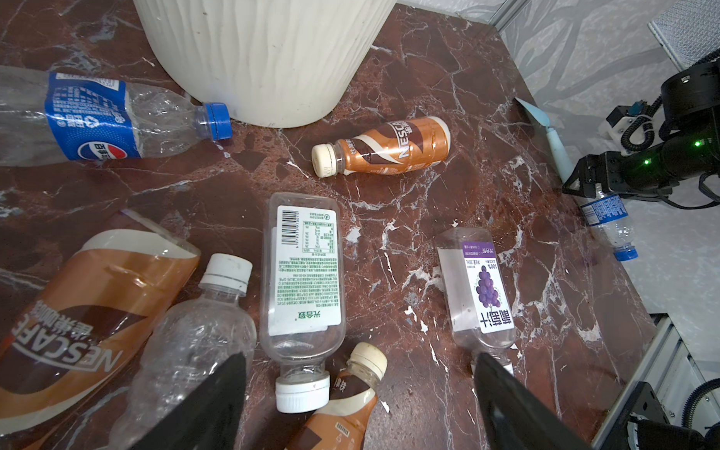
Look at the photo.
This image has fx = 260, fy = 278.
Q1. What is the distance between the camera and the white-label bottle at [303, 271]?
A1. 21.4 cm.

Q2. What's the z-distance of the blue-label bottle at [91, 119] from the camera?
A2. 17.5 cm.

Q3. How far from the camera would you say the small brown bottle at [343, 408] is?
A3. 19.9 cm.

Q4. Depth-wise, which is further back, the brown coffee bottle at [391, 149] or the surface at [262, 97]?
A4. The brown coffee bottle at [391, 149].

